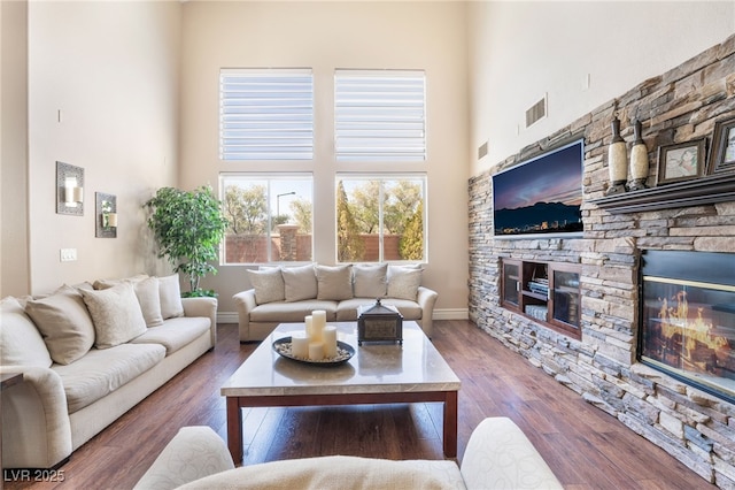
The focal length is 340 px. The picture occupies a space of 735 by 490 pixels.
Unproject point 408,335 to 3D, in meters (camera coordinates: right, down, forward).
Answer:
(0.35, 0.77, 2.93)

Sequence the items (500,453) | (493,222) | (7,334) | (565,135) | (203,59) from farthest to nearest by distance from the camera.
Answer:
1. (203,59)
2. (493,222)
3. (565,135)
4. (7,334)
5. (500,453)

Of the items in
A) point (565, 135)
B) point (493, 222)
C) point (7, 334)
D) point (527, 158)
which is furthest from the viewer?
point (493, 222)

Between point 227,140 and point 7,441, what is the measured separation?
4.52m

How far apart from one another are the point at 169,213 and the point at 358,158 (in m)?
2.79

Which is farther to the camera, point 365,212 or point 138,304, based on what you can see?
point 365,212

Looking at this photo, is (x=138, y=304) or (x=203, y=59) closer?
(x=138, y=304)

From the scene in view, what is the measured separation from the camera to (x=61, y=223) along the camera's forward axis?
3.06 m

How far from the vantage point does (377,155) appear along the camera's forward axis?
543 cm

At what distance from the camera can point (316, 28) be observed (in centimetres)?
530

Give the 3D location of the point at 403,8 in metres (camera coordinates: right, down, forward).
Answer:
(0.56, -3.68, 5.31)

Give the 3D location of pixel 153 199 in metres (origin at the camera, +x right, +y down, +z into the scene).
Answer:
(-2.76, -0.58, 4.39)

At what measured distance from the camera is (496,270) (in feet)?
14.4

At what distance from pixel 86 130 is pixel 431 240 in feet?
14.5

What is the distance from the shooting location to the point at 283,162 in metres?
5.38

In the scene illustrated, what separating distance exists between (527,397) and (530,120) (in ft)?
8.94

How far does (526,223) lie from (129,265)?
15.0ft

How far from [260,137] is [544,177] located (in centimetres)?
417

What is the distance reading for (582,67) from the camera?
283cm

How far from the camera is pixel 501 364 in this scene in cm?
344

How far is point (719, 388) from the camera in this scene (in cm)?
179

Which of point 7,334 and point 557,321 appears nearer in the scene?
point 7,334

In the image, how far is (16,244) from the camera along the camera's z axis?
2.68m
